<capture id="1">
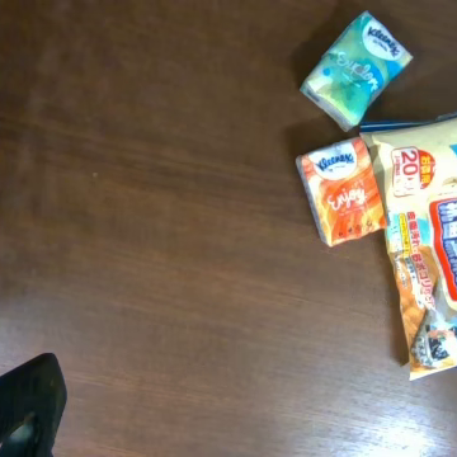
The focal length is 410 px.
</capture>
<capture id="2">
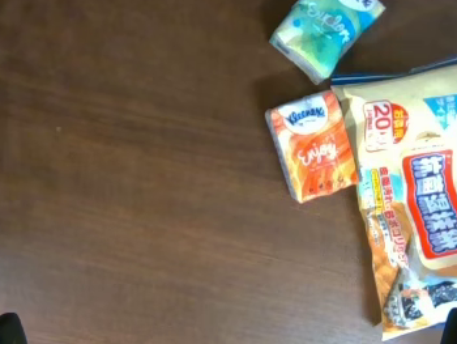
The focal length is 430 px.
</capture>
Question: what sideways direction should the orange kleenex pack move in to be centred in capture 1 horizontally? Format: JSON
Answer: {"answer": "left"}

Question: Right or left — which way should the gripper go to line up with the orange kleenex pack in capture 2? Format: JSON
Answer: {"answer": "right"}

